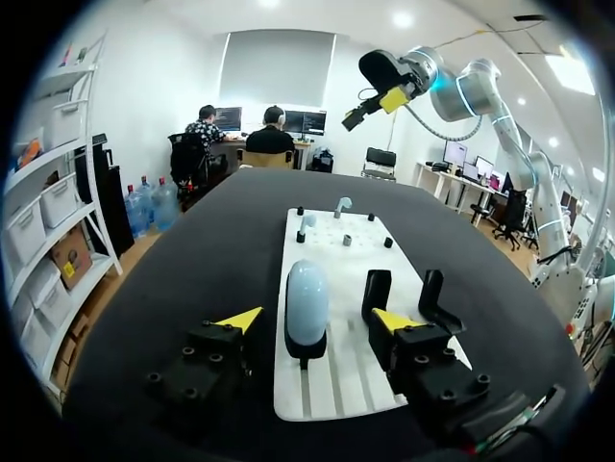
Estimate the case at (306,301)'s real width, not how big it looks in the image. Roughly 25 millimeters
